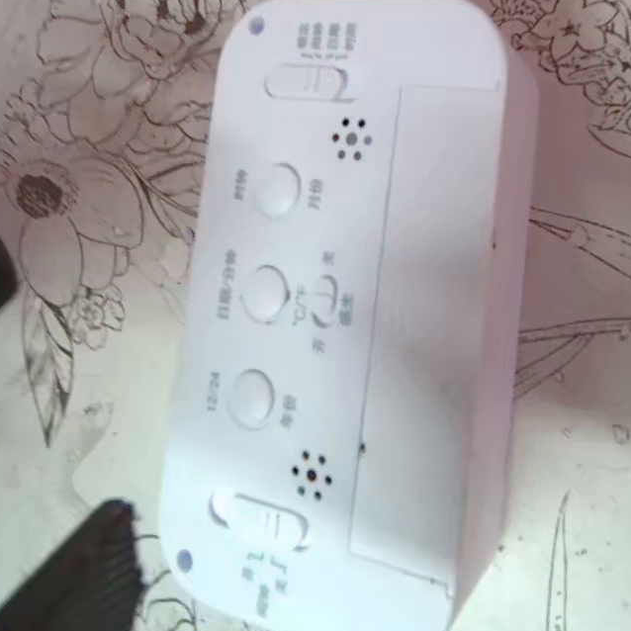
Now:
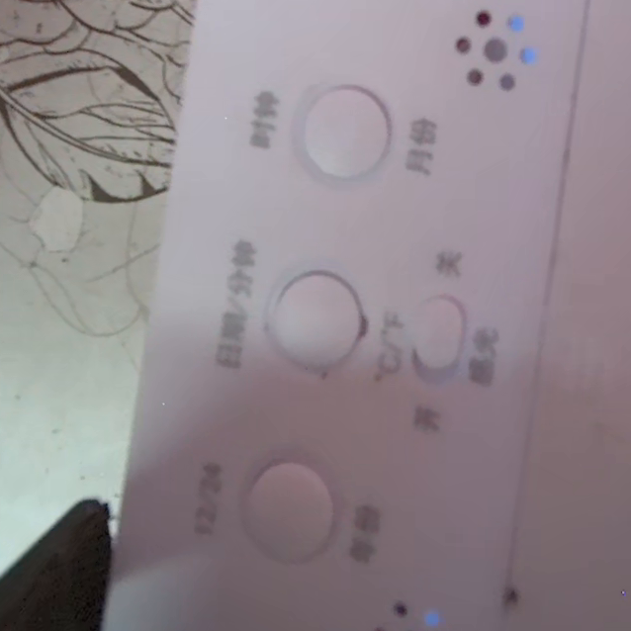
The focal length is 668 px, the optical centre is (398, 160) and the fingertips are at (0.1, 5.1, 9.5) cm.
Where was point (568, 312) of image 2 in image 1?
[389, 282]
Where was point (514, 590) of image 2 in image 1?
[364, 444]
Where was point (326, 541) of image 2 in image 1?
[268, 415]
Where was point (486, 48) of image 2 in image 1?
[347, 138]
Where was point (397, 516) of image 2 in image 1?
[303, 401]
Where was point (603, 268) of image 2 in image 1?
[412, 258]
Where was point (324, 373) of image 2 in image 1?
[268, 321]
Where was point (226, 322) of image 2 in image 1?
[222, 294]
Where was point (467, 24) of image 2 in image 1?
[337, 126]
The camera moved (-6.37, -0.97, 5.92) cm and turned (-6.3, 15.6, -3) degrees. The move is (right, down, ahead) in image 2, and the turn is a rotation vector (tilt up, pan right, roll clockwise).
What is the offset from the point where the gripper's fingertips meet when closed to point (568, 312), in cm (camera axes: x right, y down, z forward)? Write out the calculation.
Same point in image 1: (389, 282)
Lens distortion: small
Without the rotation = (389, 282) rotated by (6.3, -15.6, 3) degrees = (198, 205)
Shift in x = 198 - 568 = -370 px
Pixels from centre = 198 - 398 = -200 px
Depth = (focal length * move right - pixels from centre * move ahead) / shift = (668 * (-6.37) - (-200) * 5.92) / (-370) = (-4255.16 - (-1184)) / (-370) = -3071.16 / (-370) = 8.3 cm
Right of the camera = (x - centre x) * depth / focal length = (568 - 398) * 8.3 / 668 = 2.1 cm
Down from the camera = (y - centre y) * depth / focal length = (312 - 160) * 8.3 / 668 = 1.9 cm
Offset = (right, down, depth) - fingertips = (2.1, 1.9, 8.3) - (0.1, 5.1, 9.5) = (2.0, -3.2, -1.2) cm
Would the fingertips close on that exact spot? no
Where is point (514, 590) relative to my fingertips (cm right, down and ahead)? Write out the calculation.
Same point in image 1: (364, 444)
Lens distortion: small
Without the rotation = (364, 444) rotated by (6.3, -15.6, 3) degrees = (166, 366)
Shift in x = 166 - 514 = -348 px
Pixels from centre = 166 - 398 = -232 px
Depth = (focal length * move right - pixels from centre * move ahead) / shift = (668 * (-6.37) - (-232) * 5.92) / (-348) = (-4255.16 - (-1373.44)) / (-348) = -2881.72 / (-348) = 8.3 cm
Right of the camera: about 1.5 cm
Down from the camera: about 5.0 cm
Offset = (right, down, depth) - fingertips = (1.5, 5.0, 8.3) - (0.1, 5.1, 9.5) = (1.4, -0.1, -1.2) cm
Would the fingertips close on that exact spot? yes
